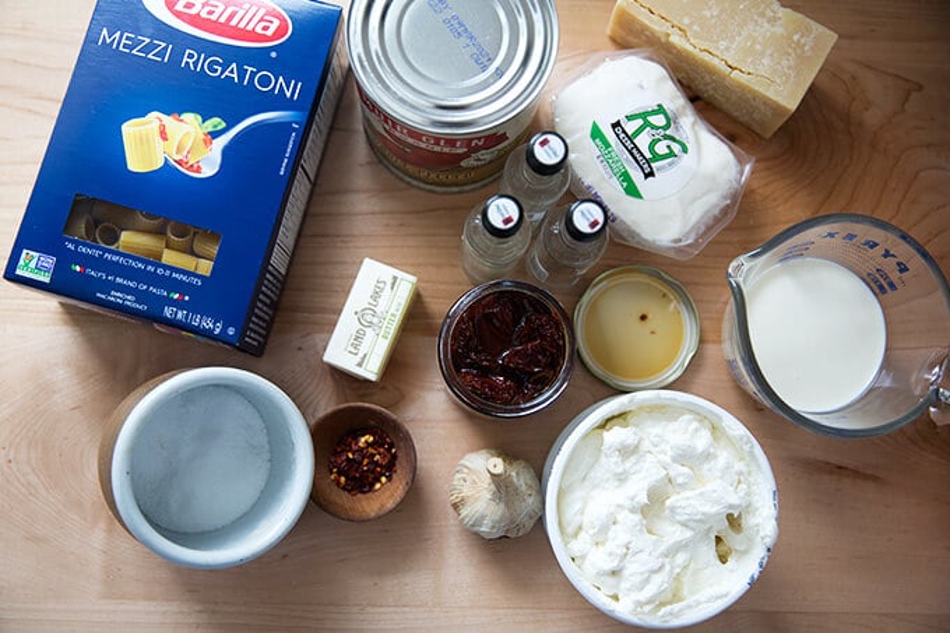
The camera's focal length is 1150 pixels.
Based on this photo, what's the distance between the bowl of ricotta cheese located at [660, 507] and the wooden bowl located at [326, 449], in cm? Estimated: 18.5 centimetres.
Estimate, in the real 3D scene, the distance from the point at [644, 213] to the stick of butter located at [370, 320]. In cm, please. Just about 16.4 centimetres.
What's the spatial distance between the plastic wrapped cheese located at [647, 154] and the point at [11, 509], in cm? Roughly 40.8 centimetres in a straight line.
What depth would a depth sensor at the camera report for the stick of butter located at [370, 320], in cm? Its depth is about 62.9 centimetres.
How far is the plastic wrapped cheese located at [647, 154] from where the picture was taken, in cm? Its depth is about 64.6 centimetres.
